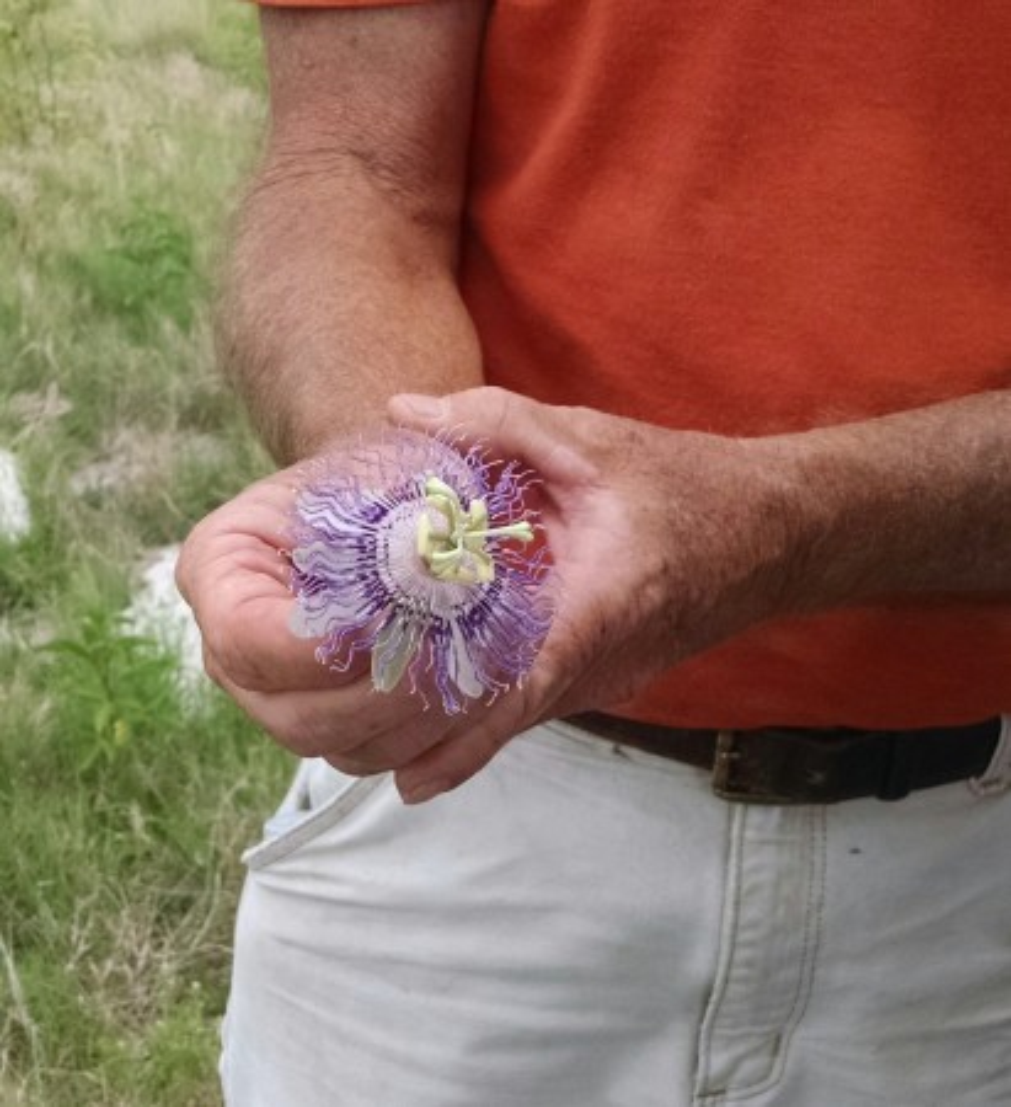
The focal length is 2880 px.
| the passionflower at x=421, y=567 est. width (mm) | 82 |
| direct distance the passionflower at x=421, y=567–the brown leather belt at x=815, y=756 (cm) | 34.3 |
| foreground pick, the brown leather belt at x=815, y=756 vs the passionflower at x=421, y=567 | passionflower |
